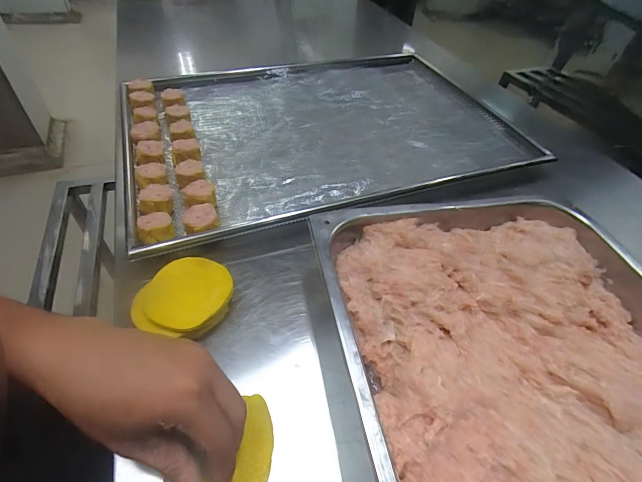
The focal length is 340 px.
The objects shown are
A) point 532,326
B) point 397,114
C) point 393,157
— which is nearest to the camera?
point 532,326

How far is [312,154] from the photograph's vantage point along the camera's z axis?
544 millimetres

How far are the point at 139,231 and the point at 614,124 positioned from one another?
1.936m

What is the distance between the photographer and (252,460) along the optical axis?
0.261m

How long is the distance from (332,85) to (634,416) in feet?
2.134

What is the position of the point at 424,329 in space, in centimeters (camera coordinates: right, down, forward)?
(9.1, 7.8, 30.2)

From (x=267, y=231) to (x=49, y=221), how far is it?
177.2 centimetres

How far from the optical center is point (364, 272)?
0.323 meters

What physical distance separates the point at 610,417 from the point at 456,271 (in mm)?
159

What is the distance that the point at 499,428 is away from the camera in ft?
0.843

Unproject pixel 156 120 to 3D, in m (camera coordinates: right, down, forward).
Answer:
(-0.254, -0.186, 0.532)

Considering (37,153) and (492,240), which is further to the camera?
(37,153)

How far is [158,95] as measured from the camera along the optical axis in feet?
1.950

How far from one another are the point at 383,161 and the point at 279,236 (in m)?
0.210

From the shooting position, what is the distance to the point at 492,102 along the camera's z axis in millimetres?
1600

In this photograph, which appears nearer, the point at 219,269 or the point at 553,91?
the point at 219,269

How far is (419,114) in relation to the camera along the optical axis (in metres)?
0.650

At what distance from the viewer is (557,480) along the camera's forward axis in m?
0.236

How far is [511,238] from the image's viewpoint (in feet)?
1.227

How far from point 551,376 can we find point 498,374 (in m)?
0.046

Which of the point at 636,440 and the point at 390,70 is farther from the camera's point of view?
the point at 390,70

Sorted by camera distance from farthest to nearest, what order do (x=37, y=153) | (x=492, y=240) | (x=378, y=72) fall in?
(x=37, y=153), (x=378, y=72), (x=492, y=240)

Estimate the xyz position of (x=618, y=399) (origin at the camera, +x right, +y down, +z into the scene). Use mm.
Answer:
(224, 119, 259)
